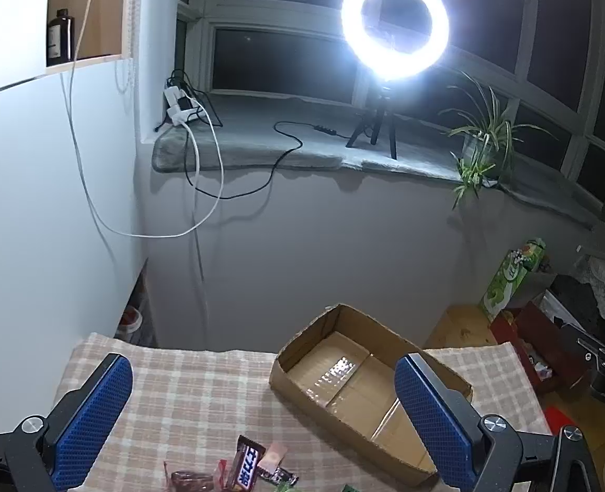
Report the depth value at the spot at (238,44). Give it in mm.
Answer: 1174 millimetres
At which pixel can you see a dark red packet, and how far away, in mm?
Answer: (192,484), 263 millimetres
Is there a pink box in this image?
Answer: nope
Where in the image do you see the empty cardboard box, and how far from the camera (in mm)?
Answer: (353,377), 451 millimetres
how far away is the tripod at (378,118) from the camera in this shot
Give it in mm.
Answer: 767 millimetres
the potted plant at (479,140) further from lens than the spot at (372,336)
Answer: yep
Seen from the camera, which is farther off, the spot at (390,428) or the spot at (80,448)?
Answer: the spot at (390,428)
